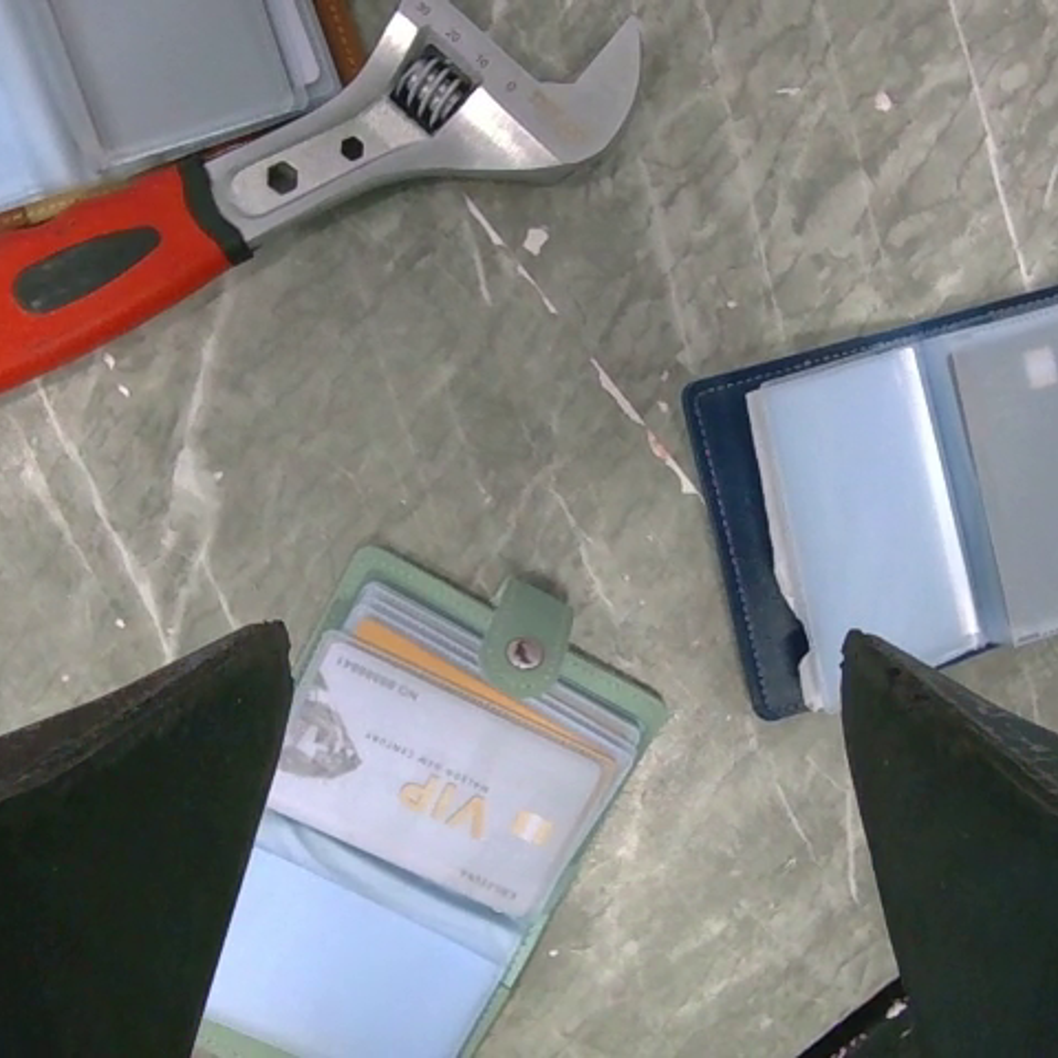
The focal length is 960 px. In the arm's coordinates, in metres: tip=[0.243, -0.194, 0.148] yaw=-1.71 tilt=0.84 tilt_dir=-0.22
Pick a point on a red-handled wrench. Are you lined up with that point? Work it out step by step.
Red-handled wrench: at (444, 111)
Spot straight below the gripper: (538, 570)
Offset right in the image ≈ -0.028 m
Offset up in the image ≈ 0.126 m
Image right, in the arm's axes = (cos(yaw), sin(yaw)) = (cos(-1.71), sin(-1.71)) = (-0.139, -0.990)
Image up, in the arm's axes = (-sin(yaw), cos(yaw)) = (0.990, -0.139)
Move = offset right * image right + offset up * image up = -0.028 * (-0.139, -0.990) + 0.126 * (0.990, -0.139) = (0.129, 0.010) m
New position = tip + move = (0.243, -0.194) + (0.129, 0.010) = (0.372, -0.184) m
Length of the move = sqrt(0.129^2 + 0.010^2) = 0.129 m
Lined up (within 0.02 m)? 0.129 >= 0.02, so no
